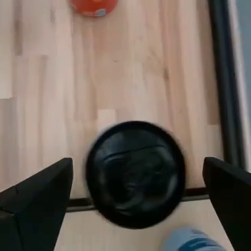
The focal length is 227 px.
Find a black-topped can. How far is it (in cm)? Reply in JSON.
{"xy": [135, 174], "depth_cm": 24.7}
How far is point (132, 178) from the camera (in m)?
0.246
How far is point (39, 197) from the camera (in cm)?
7.0
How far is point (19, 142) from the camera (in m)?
0.258
